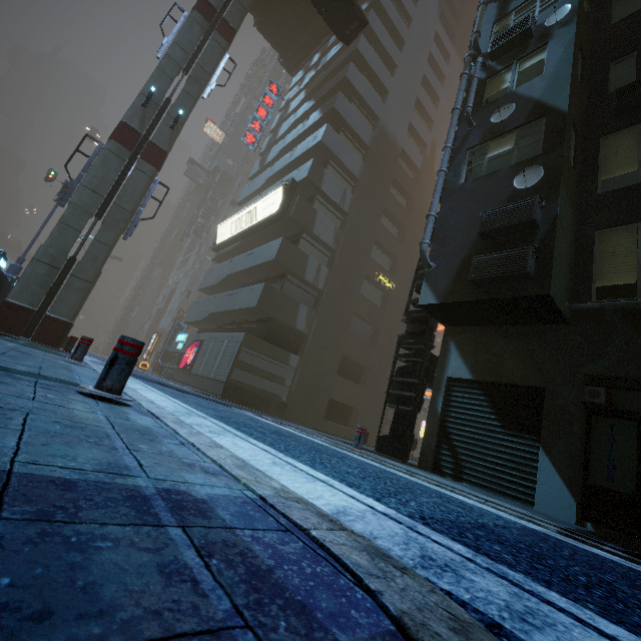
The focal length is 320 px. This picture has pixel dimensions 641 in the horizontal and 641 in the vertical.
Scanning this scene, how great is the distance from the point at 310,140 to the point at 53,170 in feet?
50.9

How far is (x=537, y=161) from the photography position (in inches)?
309

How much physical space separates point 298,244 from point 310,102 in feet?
46.7

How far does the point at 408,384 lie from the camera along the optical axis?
9.62m

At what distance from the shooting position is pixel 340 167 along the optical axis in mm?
22344

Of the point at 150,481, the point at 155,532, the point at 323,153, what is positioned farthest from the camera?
the point at 323,153

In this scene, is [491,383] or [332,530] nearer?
[332,530]

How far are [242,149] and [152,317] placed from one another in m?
29.2

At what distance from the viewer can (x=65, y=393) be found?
8.64ft

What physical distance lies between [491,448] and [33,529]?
8503mm

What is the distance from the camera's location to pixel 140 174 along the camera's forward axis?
14.7m

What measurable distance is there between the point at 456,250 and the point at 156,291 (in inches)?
2192

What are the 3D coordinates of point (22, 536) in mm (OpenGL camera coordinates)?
(-614, -445, -661)

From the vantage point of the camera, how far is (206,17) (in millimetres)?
16984

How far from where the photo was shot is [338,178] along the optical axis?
22297 millimetres

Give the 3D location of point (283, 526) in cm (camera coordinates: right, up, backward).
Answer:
(-14, -77, -120)

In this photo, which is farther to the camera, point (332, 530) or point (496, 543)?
point (496, 543)

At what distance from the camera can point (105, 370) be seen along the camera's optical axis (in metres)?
2.97

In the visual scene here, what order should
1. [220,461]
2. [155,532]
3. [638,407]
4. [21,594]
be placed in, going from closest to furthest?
[21,594]
[155,532]
[220,461]
[638,407]

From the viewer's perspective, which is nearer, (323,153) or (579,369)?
(579,369)

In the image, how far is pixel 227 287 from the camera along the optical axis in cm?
2425

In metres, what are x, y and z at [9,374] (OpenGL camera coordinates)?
(-2.61, -0.45, -2.69)

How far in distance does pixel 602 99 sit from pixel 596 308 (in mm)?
6648
